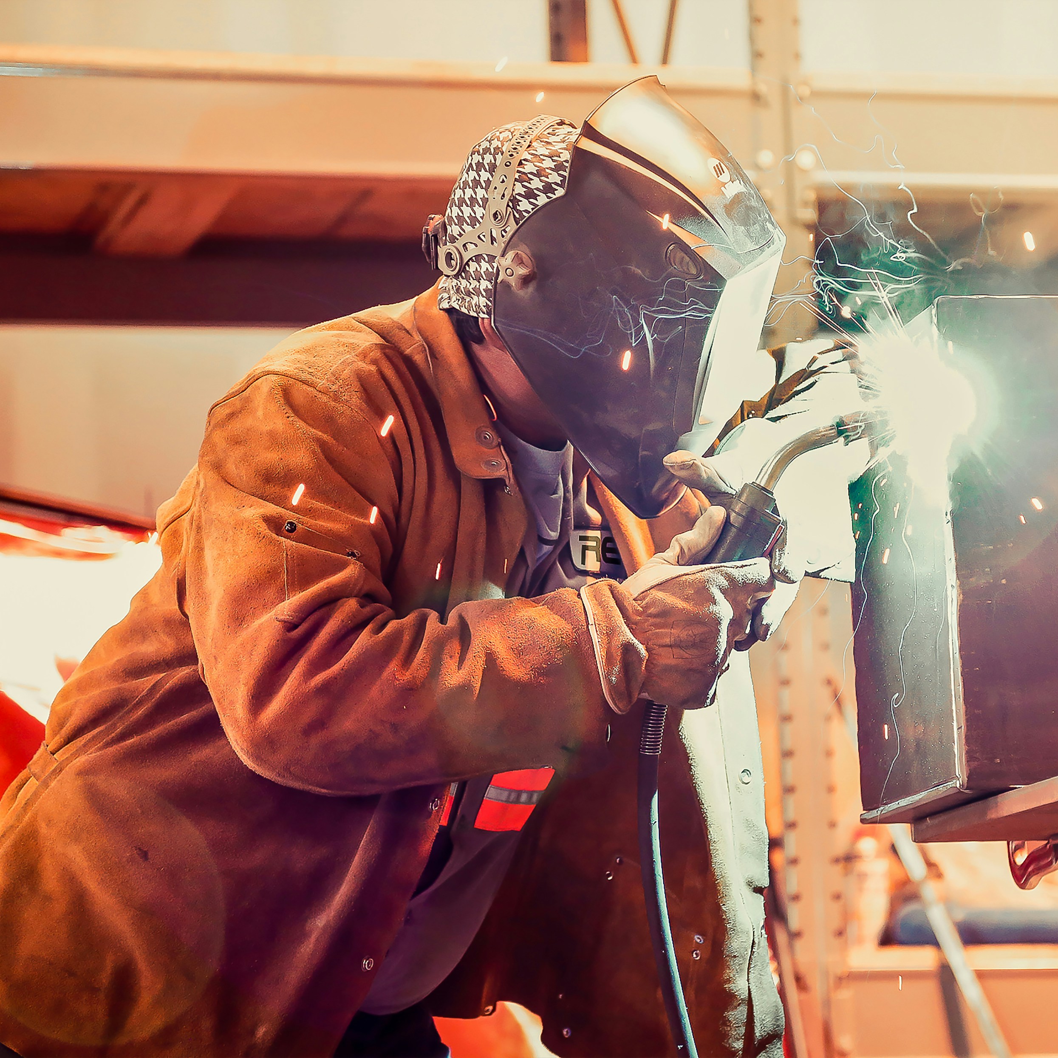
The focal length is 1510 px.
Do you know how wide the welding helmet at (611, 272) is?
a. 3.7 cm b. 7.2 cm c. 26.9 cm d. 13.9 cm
c

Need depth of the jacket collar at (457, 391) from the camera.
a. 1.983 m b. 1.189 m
b

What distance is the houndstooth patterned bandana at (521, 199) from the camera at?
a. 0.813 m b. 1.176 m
b

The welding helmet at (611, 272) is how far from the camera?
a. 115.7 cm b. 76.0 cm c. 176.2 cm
a

